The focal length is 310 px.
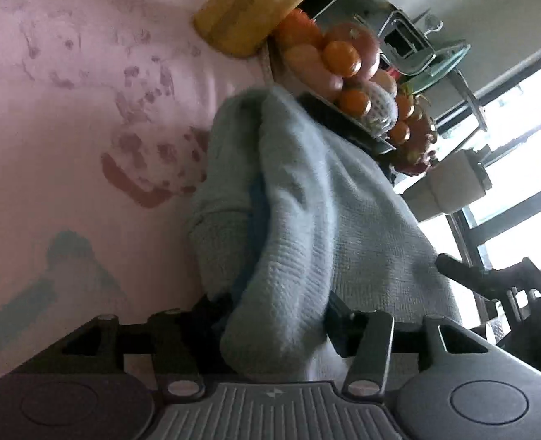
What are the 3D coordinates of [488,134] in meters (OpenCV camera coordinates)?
(1.893, -0.754, 2.116)

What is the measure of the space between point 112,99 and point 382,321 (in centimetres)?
21.1

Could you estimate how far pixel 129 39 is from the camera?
0.22 metres

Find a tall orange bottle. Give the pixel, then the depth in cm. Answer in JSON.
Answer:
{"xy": [260, 3], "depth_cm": 28.2}

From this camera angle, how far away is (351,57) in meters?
0.32

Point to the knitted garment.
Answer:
(314, 223)

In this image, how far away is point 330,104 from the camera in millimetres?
361

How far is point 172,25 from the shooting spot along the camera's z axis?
275 mm

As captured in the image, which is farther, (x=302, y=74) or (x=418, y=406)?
(x=302, y=74)

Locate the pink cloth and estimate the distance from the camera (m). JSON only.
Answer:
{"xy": [45, 119], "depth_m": 0.139}

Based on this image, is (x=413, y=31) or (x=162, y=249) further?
(x=413, y=31)

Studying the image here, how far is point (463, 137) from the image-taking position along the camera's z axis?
7.262 ft

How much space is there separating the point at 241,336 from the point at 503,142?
2885mm

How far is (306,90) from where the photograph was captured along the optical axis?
1.128 ft

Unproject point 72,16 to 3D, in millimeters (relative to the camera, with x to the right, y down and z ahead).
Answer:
(-176, -181, 185)

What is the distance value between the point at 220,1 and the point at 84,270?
0.31 metres

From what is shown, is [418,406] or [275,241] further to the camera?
[275,241]

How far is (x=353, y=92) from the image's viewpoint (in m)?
0.36

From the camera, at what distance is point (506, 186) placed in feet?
6.58

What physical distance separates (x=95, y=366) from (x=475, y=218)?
279.2 centimetres
